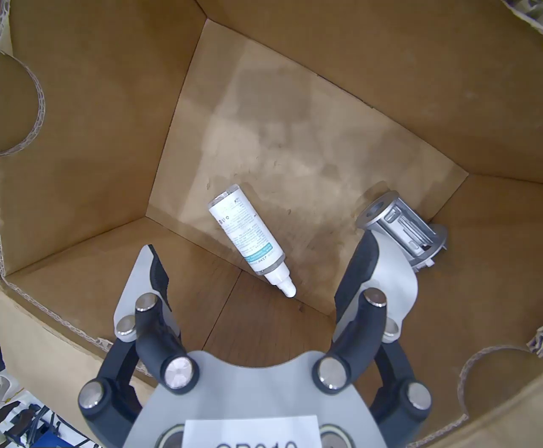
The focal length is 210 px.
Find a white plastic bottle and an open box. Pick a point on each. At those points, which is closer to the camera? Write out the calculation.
White plastic bottle: at (249, 239), depth ≈ 20.8 cm
Open box: at (106, 105), depth ≈ 14.0 cm
Depths: 14.0 < 20.8
Closer: open box
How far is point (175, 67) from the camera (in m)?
0.18
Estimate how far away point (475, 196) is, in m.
0.17
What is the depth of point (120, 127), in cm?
16.2
